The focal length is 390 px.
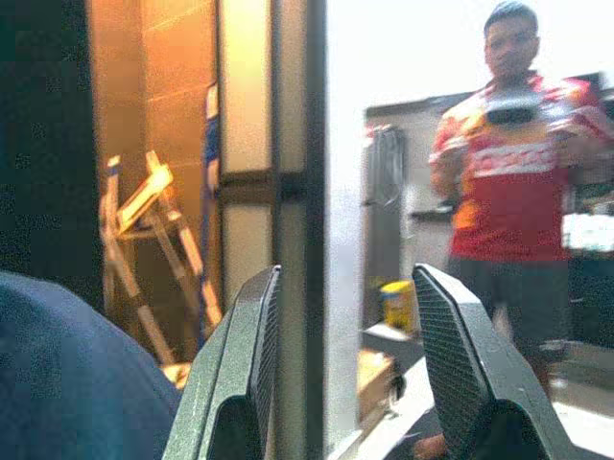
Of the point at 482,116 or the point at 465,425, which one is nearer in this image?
the point at 465,425

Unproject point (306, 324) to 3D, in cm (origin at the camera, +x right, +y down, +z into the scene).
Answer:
(-0.6, 25.6, 100.5)

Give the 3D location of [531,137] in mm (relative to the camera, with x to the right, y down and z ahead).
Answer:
(594, -236, 1033)

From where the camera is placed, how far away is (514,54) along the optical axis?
1.058 metres

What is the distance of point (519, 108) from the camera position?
3.413ft

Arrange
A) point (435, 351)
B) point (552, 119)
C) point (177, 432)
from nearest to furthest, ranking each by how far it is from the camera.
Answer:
1. point (177, 432)
2. point (435, 351)
3. point (552, 119)

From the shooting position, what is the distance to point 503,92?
1091 mm

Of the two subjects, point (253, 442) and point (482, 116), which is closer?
point (253, 442)

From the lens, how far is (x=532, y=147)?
102.9cm

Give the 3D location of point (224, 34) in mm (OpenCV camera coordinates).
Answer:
(-226, -512, 1030)

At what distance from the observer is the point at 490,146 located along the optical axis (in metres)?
1.082

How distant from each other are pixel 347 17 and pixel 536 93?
0.560 meters

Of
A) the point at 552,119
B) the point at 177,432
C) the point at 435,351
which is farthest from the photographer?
the point at 552,119

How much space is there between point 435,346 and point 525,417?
30 mm

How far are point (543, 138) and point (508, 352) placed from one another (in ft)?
3.752

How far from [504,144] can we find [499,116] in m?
0.079

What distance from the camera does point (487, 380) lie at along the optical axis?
0.067m

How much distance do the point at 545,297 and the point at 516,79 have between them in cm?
60.6

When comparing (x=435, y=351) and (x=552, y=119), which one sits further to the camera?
(x=552, y=119)

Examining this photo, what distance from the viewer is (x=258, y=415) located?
0.074m

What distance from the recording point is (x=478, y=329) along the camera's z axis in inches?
2.98

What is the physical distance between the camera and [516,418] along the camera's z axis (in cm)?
6.4

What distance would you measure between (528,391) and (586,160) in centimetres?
118.8
